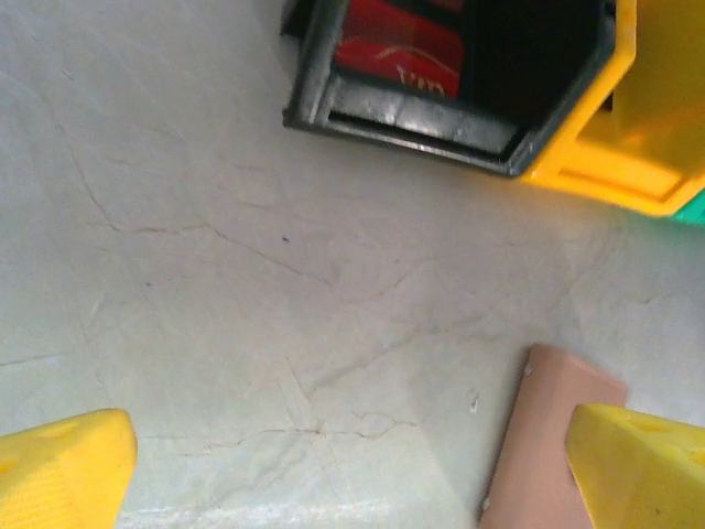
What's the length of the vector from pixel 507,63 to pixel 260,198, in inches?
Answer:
5.4
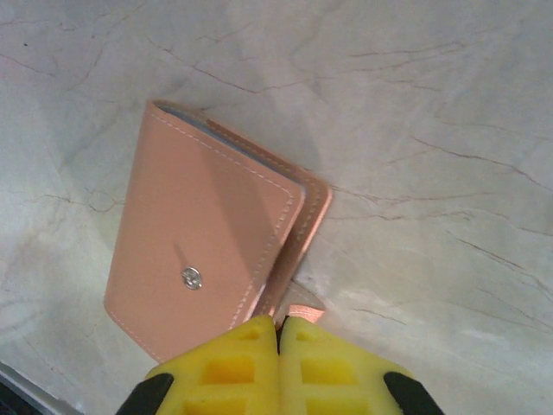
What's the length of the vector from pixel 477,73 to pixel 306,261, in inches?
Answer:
3.1
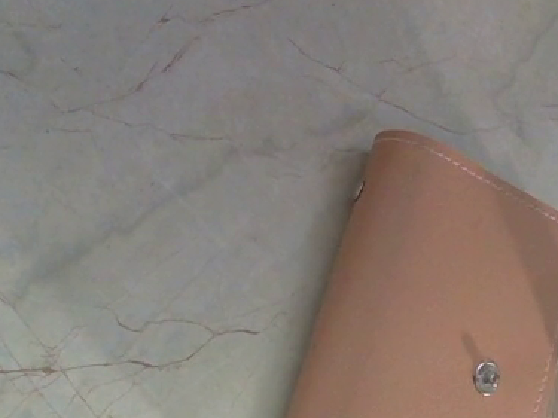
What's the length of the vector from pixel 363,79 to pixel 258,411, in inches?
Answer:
3.8
